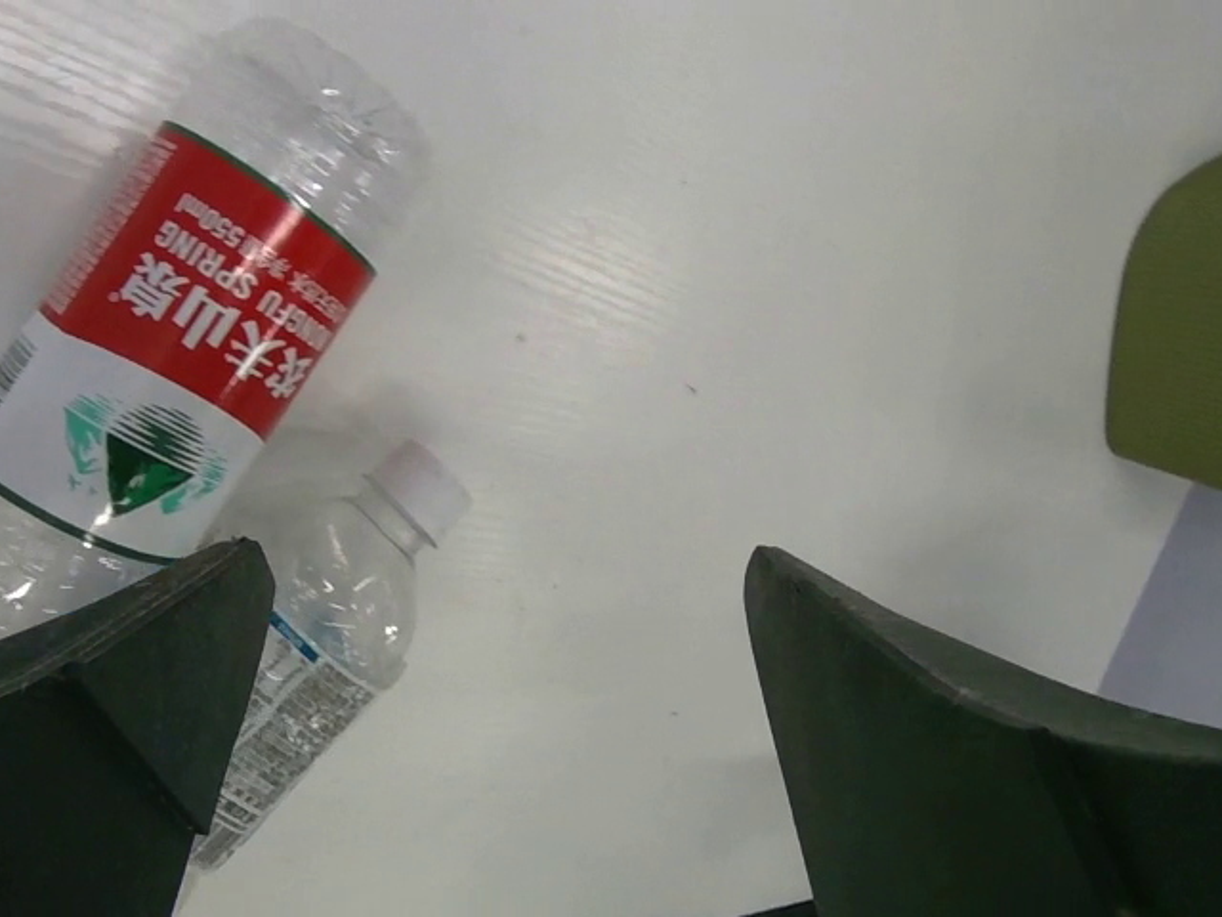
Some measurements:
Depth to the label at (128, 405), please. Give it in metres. 0.185 metres
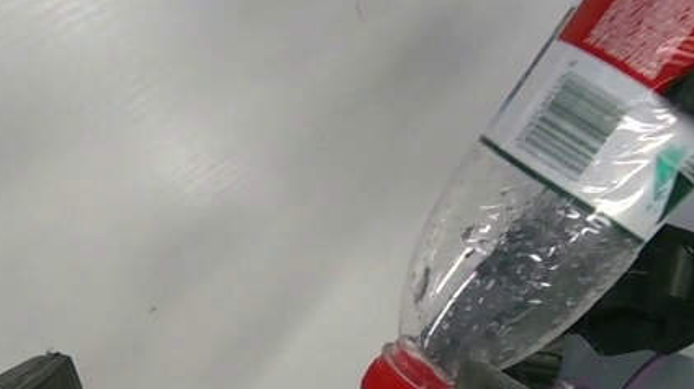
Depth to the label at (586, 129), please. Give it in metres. 0.204 metres
